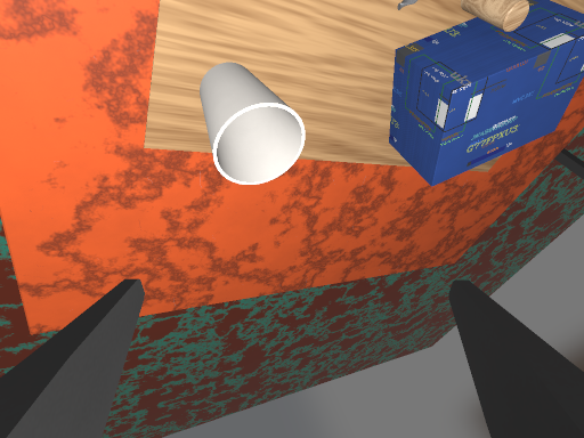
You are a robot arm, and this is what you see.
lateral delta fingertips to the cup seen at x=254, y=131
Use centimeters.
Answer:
Something like 4.0 cm left.
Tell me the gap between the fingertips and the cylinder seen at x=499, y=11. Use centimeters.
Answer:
My estimate: 39.2 cm.
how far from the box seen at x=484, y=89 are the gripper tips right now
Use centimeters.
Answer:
Approximately 35.3 cm.
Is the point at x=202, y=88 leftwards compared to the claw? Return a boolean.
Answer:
true
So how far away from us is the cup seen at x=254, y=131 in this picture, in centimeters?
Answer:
The camera is 34.9 cm from the cup seen at x=254, y=131.
